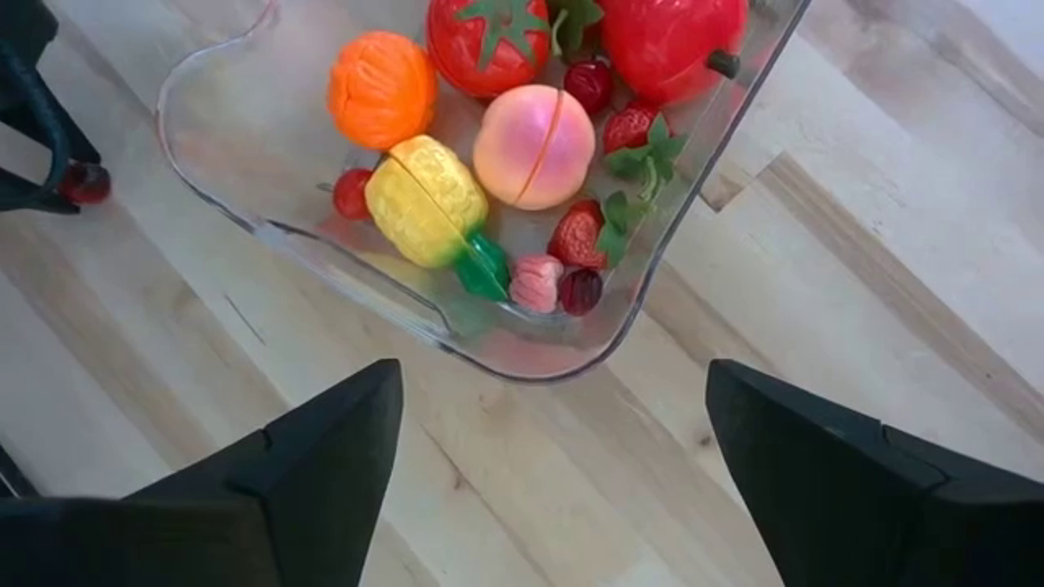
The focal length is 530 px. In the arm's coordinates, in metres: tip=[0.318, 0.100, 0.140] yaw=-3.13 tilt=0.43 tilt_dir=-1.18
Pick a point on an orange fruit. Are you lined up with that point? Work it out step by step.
Orange fruit: pixel (382, 90)
Going straight down, the gripper lands at: (593, 340)
Offset right in the picture ≈ -0.085 m
Offset up in the picture ≈ 0.107 m
Picture right, in the arm's axes = (cos(yaw), sin(yaw)) = (cos(-3.13), sin(-3.13)) = (-1.000, -0.012)
Picture up, in the arm's axes = (-sin(yaw), cos(yaw)) = (0.012, -1.000)
Move = offset right × picture right + offset up × picture up = -0.085 × (-1.000, -0.012) + 0.107 × (0.012, -1.000) = (0.086, -0.106) m
Target = tip + move = (0.318, 0.100) + (0.086, -0.106) = (0.404, -0.006) m
Length of the move = √(0.086² + (-0.106)²) = 0.136 m
Lined up (within 0.02 m)? 0.136 ≥ 0.02, so no
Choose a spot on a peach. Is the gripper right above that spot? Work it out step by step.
Peach: pixel (534, 141)
Going straight down, the gripper lands at: (593, 340)
Offset right in the picture ≈ -0.022 m
Offset up in the picture ≈ 0.083 m
Picture right, in the arm's axes = (cos(yaw), sin(yaw)) = (cos(-3.13), sin(-3.13)) = (-1.000, -0.012)
Picture up, in the arm's axes = (-sin(yaw), cos(yaw)) = (0.012, -1.000)
Move = offset right × picture right + offset up × picture up = -0.022 × (-1.000, -0.012) + 0.083 × (0.012, -1.000) = (0.023, -0.083) m
Target = tip + move = (0.318, 0.100) + (0.023, -0.083) = (0.341, 0.017) m
Length of the move = √(0.023² + (-0.083)²) = 0.086 m
Lined up (within 0.02 m)? 0.086 ≥ 0.02, so no
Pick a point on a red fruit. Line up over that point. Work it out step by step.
Red fruit: pixel (571, 245)
Going straight down, the gripper lands at: (593, 340)
Offset right in the picture ≈ -0.008 m
Offset up in the picture ≈ 0.043 m
Picture right, in the arm's axes = (cos(yaw), sin(yaw)) = (cos(-3.13), sin(-3.13)) = (-1.000, -0.012)
Picture up, in the arm's axes = (-sin(yaw), cos(yaw)) = (0.012, -1.000)
Move = offset right × picture right + offset up × picture up = -0.008 × (-1.000, -0.012) + 0.043 × (0.012, -1.000) = (0.009, -0.043) m
Target = tip + move = (0.318, 0.100) + (0.009, -0.043) = (0.327, 0.057) m
Length of the move = √(0.009² + (-0.043)²) = 0.044 m
Lined up before the move (within 0.02 m)? 0.044 ≥ 0.02, so no
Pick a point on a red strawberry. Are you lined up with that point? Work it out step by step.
Red strawberry: pixel (625, 132)
Going straight down, the gripper lands at: (593, 340)
Offset right in the picture ≈ 0.016 m
Offset up in the picture ≈ 0.091 m
Picture right, in the arm's axes = (cos(yaw), sin(yaw)) = (cos(-3.13), sin(-3.13)) = (-1.000, -0.012)
Picture up, in the arm's axes = (-sin(yaw), cos(yaw)) = (0.012, -1.000)
Move = offset right × picture right + offset up × picture up = 0.016 × (-1.000, -0.012) + 0.091 × (0.012, -1.000) = (-0.015, -0.091) m
Target = tip + move = (0.318, 0.100) + (-0.015, -0.091) = (0.303, 0.009) m
Length of the move = √((-0.015)² + (-0.091)²) = 0.092 m
Lined up (within 0.02 m)? 0.092 ≥ 0.02, so no
